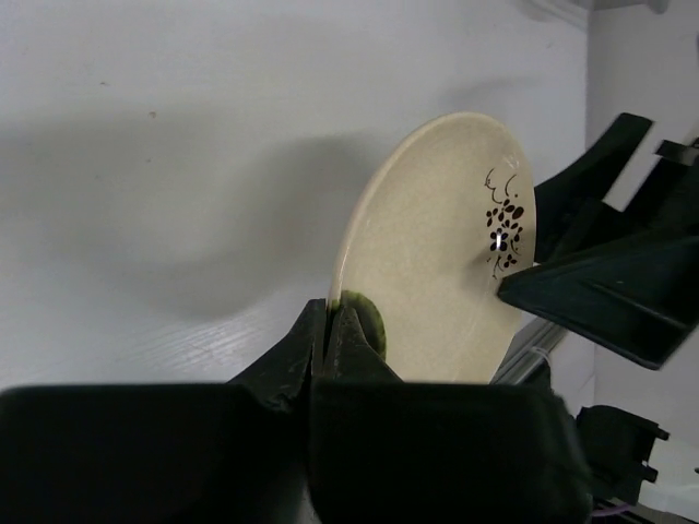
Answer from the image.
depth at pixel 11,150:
17.3 centimetres
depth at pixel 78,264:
19.4 centimetres
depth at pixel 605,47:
59.3 centimetres
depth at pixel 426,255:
19.1 centimetres
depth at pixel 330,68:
28.0 centimetres
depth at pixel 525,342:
56.8 centimetres
